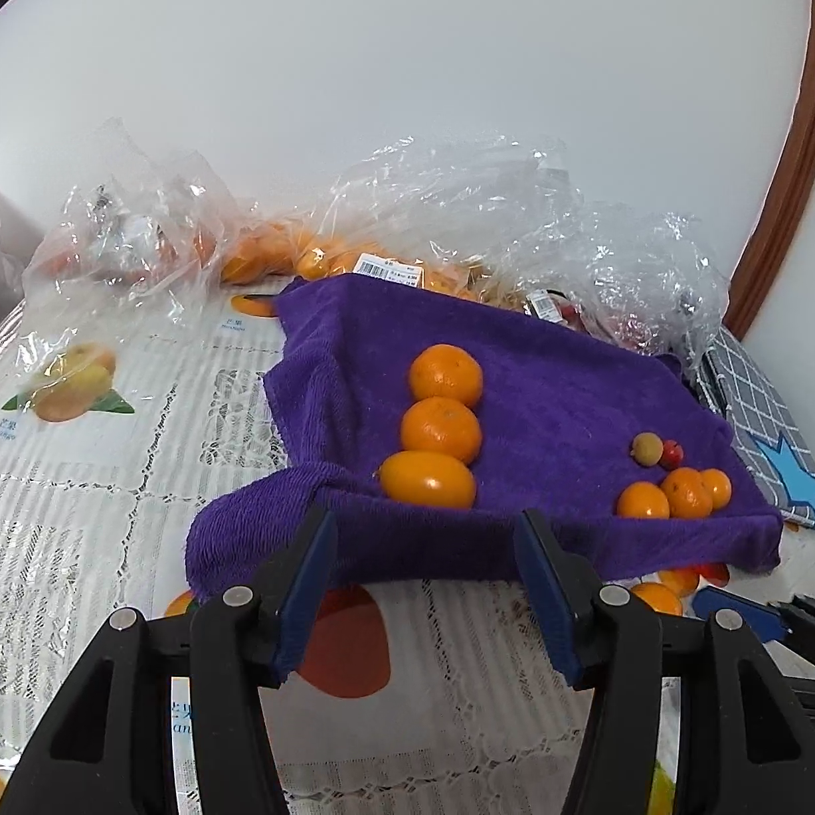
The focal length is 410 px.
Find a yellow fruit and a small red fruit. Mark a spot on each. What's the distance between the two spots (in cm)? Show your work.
Yellow fruit: at (412, 477), depth ~ 16.7 cm
Small red fruit: at (670, 453), depth ~ 27.1 cm
Difference across the image ~ 19.2 cm
Depth difference = 27.1 - 16.7 = 10.4 cm
Straight-line distance = sqrt(difference across the image**2 + depth difference**2) = sqrt(19.2**2 + 10.4**2) = 21.8 cm
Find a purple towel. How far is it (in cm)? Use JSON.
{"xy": [563, 408], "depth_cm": 29.6}
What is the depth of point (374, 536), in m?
0.139
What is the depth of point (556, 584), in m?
0.080
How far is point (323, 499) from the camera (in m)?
0.132
